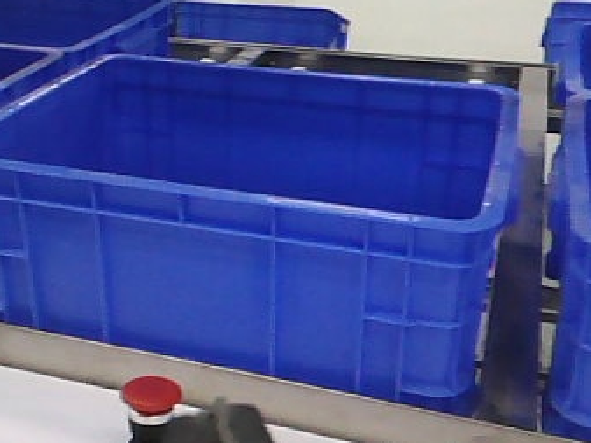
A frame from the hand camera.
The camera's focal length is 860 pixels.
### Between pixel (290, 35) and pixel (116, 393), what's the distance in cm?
Close to 168.4 cm.

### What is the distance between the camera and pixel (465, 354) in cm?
Roughly 61.4 cm.

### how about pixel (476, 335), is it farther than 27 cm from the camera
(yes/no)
Yes.

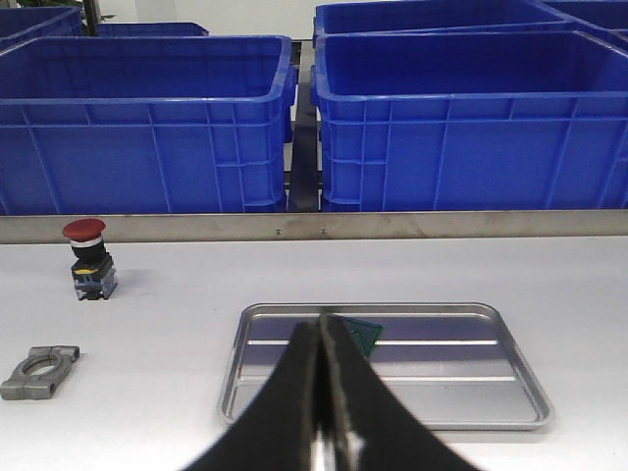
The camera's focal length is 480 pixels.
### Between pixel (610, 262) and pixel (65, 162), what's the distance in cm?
Close to 63.2 cm.

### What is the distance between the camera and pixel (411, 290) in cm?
Roughly 49.5 cm.

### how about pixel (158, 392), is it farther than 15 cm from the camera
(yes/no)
Yes.

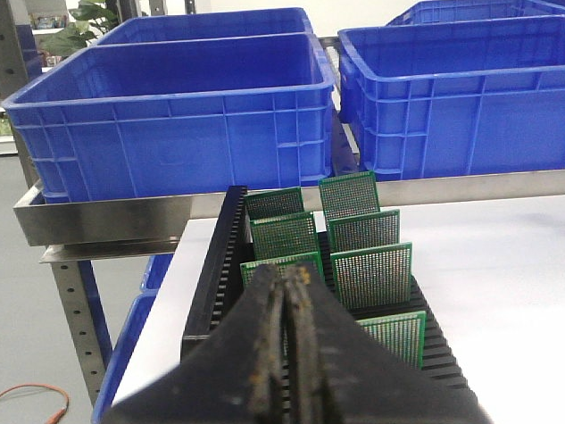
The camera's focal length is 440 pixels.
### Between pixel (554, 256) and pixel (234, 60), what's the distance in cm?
Close to 61.4 cm.

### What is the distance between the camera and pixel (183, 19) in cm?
Roughly 107.7 cm.

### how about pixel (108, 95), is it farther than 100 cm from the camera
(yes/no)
No.

